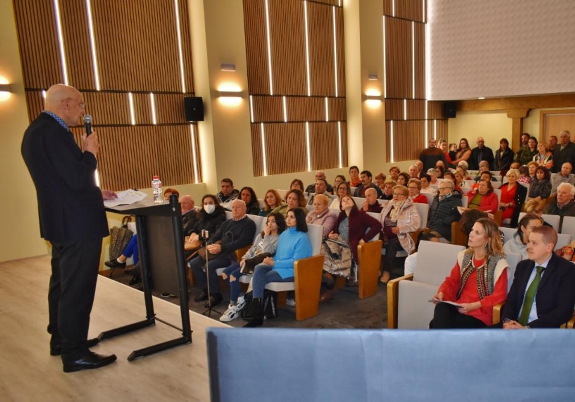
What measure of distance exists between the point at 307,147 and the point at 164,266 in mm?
8293

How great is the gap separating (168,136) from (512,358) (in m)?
8.55

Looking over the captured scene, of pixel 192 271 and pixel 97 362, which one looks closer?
pixel 97 362

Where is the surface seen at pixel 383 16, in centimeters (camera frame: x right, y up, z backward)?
(244, 468, -1202)

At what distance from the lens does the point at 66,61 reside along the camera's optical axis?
760 centimetres

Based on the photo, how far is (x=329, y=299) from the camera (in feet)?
17.5

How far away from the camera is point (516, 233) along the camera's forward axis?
4289mm

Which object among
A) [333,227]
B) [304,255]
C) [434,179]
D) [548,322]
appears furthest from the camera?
[434,179]

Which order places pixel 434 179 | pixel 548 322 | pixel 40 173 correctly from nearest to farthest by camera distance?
pixel 40 173
pixel 548 322
pixel 434 179

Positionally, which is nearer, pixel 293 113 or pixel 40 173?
pixel 40 173

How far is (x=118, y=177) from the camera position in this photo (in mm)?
8242

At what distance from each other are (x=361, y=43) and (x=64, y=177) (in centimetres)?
1016

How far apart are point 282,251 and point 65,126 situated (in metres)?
2.71

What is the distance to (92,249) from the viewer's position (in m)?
2.51

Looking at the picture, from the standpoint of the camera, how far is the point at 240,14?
9141 mm

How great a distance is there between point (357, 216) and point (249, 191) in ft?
6.38

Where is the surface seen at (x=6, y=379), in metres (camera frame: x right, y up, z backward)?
(-1.54, -0.98, -2.60)

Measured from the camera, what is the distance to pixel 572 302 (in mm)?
2959

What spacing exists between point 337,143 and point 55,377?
9.78 meters

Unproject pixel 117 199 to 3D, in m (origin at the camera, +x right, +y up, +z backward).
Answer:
(-0.99, 0.01, -2.75)

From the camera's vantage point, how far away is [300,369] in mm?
975

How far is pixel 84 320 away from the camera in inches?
99.5

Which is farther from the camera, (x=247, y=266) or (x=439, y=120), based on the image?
(x=439, y=120)
